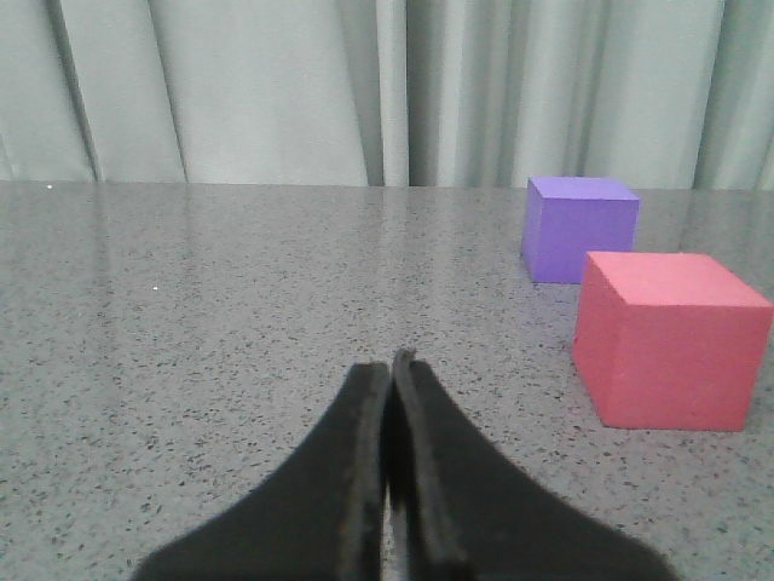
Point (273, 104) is 8.3 cm above the table.
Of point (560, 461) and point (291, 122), point (291, 122) is higher.
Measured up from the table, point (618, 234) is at 3.6 cm.
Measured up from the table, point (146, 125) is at 6.1 cm.
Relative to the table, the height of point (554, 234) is 3.4 cm.
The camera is 15.9 cm above the table.
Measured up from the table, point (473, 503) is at 10.9 cm.
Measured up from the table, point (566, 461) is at 0.0 cm.
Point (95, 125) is 6.0 cm above the table.
